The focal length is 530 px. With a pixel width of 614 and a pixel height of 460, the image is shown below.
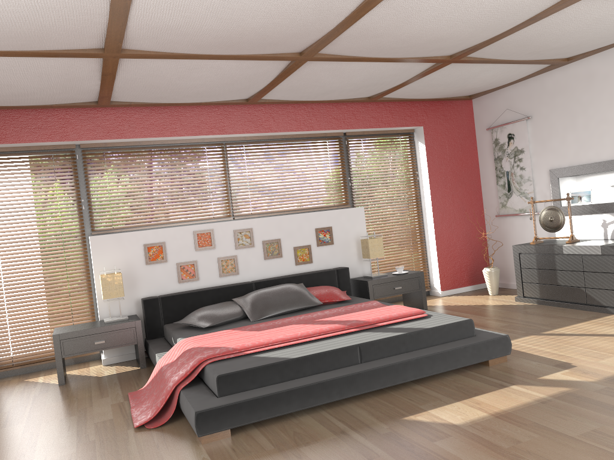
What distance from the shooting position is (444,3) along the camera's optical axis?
324cm

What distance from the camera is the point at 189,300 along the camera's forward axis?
5.05m

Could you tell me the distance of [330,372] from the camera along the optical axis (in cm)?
324

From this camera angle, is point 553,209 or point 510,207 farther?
point 510,207

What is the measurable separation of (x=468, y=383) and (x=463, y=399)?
0.29m

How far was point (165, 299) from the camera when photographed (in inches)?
196

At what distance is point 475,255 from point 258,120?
324cm

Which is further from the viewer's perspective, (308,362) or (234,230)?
(234,230)

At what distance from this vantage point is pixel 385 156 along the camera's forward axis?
6.48m

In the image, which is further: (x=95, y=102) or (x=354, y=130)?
(x=354, y=130)

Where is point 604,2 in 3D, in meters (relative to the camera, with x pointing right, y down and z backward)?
(2.02, -1.54, -3.60)

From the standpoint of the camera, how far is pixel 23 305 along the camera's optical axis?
4.92m

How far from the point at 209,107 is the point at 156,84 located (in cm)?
124

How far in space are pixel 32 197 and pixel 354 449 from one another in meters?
3.93

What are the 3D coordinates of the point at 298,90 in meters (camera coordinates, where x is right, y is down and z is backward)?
(-0.08, -1.31, -4.99)

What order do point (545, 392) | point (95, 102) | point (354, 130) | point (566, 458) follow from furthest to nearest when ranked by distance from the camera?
point (354, 130), point (95, 102), point (545, 392), point (566, 458)

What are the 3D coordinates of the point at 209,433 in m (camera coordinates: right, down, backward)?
(-0.52, 1.09, -2.84)

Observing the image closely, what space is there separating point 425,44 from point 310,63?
3.02ft

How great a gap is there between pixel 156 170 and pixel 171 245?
0.85 meters

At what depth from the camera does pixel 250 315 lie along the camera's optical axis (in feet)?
15.2

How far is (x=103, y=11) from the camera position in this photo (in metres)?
2.84

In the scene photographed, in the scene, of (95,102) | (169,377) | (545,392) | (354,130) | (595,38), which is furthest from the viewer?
(354,130)

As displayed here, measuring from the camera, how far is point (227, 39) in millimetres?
3381
